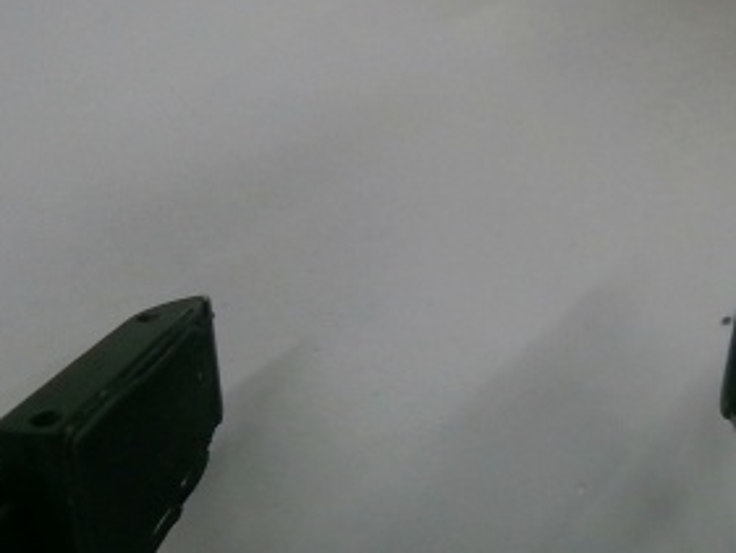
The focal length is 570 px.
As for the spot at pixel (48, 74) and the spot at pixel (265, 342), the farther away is the spot at pixel (48, 74).
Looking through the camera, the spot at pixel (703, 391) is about 0.114 m away.
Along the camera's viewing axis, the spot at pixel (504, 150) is 0.147 m out.
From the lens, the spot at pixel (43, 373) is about 0.118 m away.
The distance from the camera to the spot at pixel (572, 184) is 0.141 m.
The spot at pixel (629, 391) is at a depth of 0.114 m.
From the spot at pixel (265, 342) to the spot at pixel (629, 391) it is 0.077 m.
